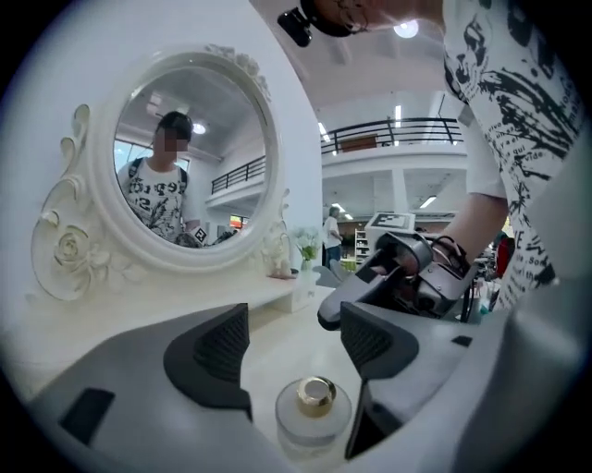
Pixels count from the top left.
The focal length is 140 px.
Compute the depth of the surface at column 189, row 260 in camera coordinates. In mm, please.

About 228 millimetres.

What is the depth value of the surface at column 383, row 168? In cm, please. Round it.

It's roughly 234 centimetres from the lens.

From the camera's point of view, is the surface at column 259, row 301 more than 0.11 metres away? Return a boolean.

True

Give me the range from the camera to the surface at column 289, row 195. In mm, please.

Around 551 millimetres.

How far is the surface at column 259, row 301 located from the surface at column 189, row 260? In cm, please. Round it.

Around 16 centimetres, point to point.

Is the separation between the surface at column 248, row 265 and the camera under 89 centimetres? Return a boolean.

True

